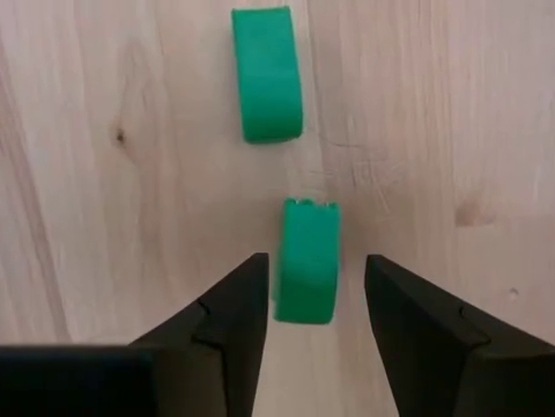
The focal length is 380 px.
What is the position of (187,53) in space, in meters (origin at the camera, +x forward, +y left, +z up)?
(0.117, 0.028, 0.048)

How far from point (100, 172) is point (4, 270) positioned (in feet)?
0.148

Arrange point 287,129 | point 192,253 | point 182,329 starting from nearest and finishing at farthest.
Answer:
point 182,329
point 287,129
point 192,253

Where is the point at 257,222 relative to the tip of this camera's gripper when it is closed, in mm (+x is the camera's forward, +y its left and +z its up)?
(18, 20, 14)

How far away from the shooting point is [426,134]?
5.02 inches

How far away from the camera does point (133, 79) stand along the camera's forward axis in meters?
0.117

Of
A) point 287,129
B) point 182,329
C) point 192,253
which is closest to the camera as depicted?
point 182,329

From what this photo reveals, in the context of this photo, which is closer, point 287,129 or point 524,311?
point 287,129

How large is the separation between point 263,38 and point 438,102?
6.4 centimetres

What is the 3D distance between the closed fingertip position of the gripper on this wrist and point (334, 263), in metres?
0.005

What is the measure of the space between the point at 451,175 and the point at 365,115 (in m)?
0.038

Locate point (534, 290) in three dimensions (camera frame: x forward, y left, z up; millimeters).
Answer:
(141, -99, -31)

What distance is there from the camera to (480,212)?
13.4cm

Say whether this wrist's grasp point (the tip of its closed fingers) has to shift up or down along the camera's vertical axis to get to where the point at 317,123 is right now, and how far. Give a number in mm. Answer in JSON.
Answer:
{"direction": "up", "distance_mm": 47}

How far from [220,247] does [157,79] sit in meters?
0.057

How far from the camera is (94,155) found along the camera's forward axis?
119 mm

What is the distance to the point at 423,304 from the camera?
0.073 meters

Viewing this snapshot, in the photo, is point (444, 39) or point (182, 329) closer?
point (182, 329)

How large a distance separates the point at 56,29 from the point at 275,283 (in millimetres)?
102

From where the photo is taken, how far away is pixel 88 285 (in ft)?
0.412

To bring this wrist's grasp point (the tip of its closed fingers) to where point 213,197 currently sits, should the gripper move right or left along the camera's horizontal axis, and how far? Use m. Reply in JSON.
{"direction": "left", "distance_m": 0.034}

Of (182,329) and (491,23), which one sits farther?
(491,23)

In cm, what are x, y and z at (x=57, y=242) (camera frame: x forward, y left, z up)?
(12.2, 7.1, -1.1)

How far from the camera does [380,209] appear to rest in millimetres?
130

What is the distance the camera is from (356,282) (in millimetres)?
134

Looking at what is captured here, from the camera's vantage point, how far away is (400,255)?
0.438 feet

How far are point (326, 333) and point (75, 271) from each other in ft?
0.290
